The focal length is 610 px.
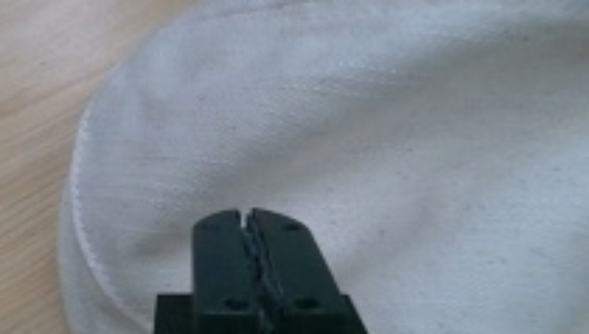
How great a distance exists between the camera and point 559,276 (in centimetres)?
14.0

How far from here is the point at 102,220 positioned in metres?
0.142

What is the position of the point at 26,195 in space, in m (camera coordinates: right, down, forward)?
(-0.077, 0.008, 0.166)

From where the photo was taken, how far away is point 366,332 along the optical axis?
8.5 cm

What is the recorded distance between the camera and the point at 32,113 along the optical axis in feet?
0.613

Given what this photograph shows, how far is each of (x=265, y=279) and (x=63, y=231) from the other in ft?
0.289

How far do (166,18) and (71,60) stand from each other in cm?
4.1

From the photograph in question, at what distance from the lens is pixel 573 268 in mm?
142

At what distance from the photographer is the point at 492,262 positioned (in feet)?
0.453

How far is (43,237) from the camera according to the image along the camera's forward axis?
0.158m

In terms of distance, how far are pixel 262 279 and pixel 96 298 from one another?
2.60 inches

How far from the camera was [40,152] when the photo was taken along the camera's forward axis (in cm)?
17.7

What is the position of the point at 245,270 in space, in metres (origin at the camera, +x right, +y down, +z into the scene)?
(-0.007, 0.015, 0.088)

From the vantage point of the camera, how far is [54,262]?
0.153m

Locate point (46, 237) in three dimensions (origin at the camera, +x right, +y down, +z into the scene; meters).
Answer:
(-0.068, 0.019, 0.158)
